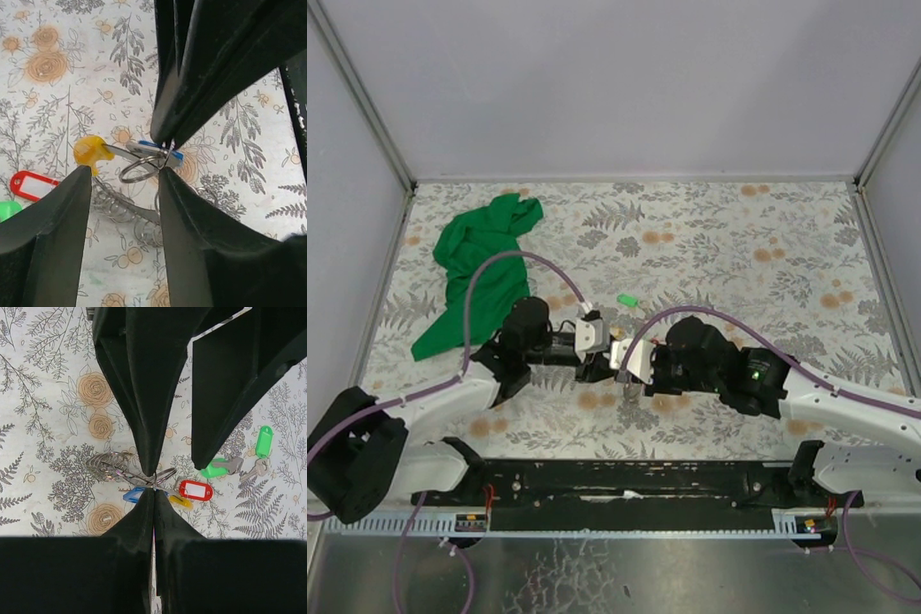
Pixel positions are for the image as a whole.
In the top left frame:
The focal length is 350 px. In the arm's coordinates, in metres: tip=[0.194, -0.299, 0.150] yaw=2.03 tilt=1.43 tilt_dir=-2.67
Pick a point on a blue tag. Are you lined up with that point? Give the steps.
Blue tag: pixel (155, 150)
Where the gripper would land if lowered straight down: (141, 246)
Offset right in the image ≈ 0.016 m
Offset up in the image ≈ 0.011 m
Image right, in the arm's axes = (cos(yaw), sin(yaw)) = (cos(2.03), sin(2.03)) = (-0.443, 0.896)
Image up, in the arm's axes = (-sin(yaw), cos(yaw)) = (-0.896, -0.443)
Move = offset right × image right + offset up × image up = 0.016 × (-0.443, 0.896) + 0.011 × (-0.896, -0.443) = (-0.017, 0.009) m
Target = tip + move = (0.194, -0.299) + (-0.017, 0.009) = (0.177, -0.290) m
Length of the move = √((-0.017)² + 0.009²) = 0.019 m
Lined up (within 0.02 m)? 0.019 < 0.02, so yes
